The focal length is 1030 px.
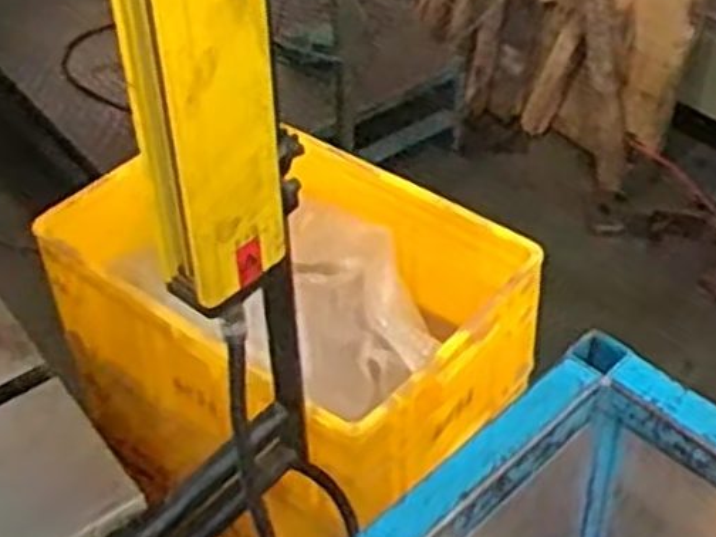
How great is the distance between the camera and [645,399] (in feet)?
2.683

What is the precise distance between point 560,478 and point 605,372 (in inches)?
3.78

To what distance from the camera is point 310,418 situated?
0.969m

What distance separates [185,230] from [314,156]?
0.677 meters

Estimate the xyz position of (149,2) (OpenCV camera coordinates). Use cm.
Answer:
(-10.8, -13.8, 52.7)

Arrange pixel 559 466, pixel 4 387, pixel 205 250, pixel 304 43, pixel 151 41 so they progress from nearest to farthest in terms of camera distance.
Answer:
pixel 151 41
pixel 205 250
pixel 559 466
pixel 4 387
pixel 304 43

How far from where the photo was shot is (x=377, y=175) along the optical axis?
1.276 meters

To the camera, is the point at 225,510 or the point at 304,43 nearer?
the point at 225,510

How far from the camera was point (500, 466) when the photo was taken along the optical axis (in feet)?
2.536

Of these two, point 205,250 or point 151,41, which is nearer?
point 151,41

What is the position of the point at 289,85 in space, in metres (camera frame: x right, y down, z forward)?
(-0.156, -0.416, 2.320)

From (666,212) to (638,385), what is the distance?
2.117 m

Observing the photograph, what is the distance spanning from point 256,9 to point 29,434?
19.56 inches

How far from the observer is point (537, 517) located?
857 millimetres

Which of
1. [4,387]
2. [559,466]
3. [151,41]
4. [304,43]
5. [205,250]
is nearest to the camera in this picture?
[151,41]

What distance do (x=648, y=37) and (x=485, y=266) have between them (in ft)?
6.021

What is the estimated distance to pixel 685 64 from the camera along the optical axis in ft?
9.137

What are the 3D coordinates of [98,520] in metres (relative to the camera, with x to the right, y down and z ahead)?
(-0.201, 0.194, 0.817)

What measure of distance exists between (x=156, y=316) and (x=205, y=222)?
51.3cm

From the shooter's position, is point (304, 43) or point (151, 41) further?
point (304, 43)

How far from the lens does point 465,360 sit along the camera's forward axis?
1028mm

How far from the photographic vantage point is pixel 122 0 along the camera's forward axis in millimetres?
532

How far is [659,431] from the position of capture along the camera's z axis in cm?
81.1
